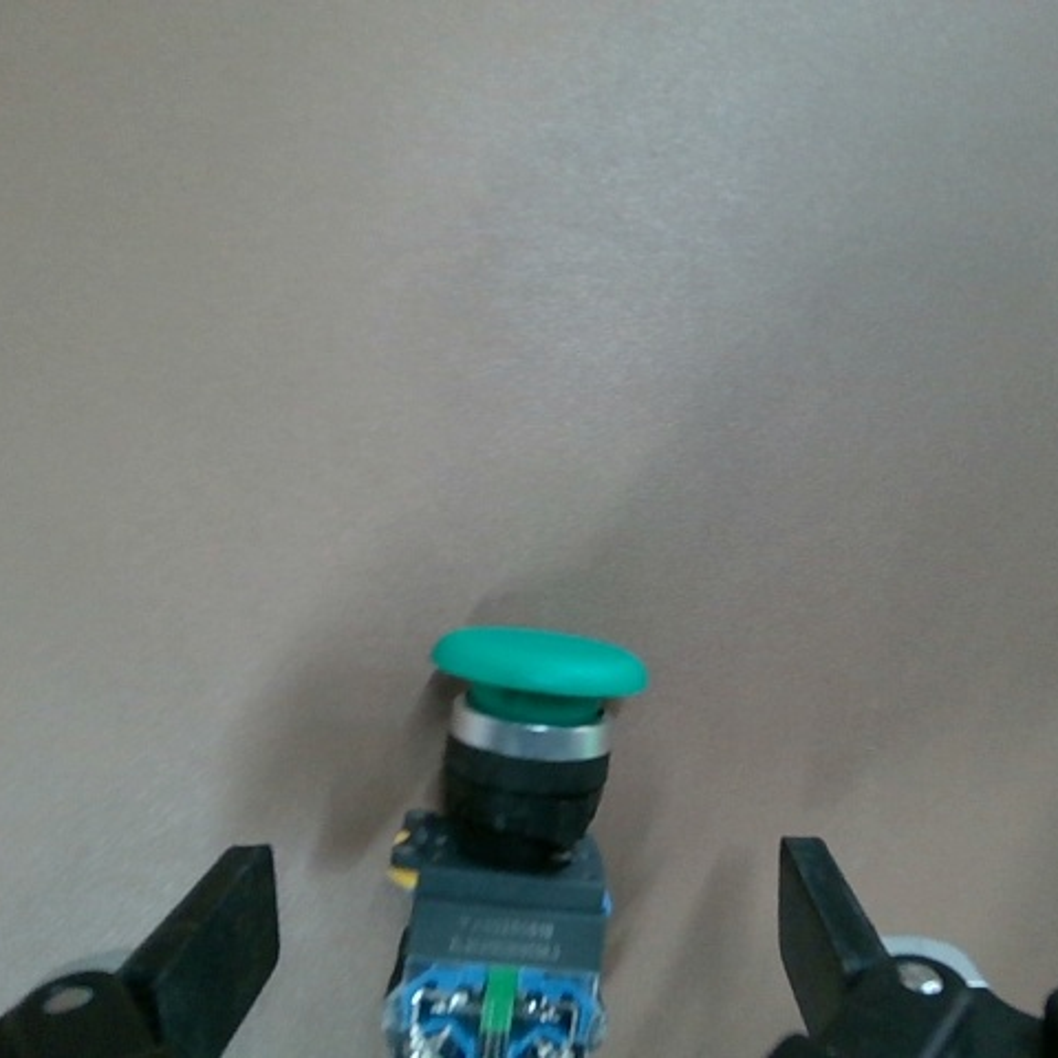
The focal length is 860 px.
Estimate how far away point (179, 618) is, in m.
0.163
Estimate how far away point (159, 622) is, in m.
0.162
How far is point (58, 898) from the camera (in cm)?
15.7
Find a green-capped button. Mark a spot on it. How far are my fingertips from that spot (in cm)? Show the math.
Where the fingertips would meet: at (533, 861), depth ≈ 16.4 cm
Green-capped button: at (527, 673), depth ≈ 14.2 cm
Ahead = object depth - fingertip depth = 14.2 - 16.4 = -2.2 cm
Right of the fingertips ≈ 0.1 cm
Down from the fingertips ≈ -4.0 cm
Distance = √(ahead² + right² + down²) = √((-2.2)² + 0.1² + (-4.0)²) = 4.6 cm
